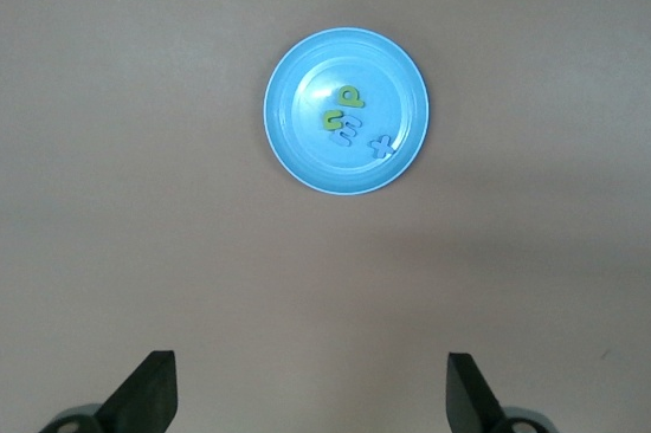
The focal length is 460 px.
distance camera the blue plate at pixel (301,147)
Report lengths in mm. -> Approximately 581 mm.
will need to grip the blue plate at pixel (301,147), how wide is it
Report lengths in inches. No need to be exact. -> Approximately 8 in.
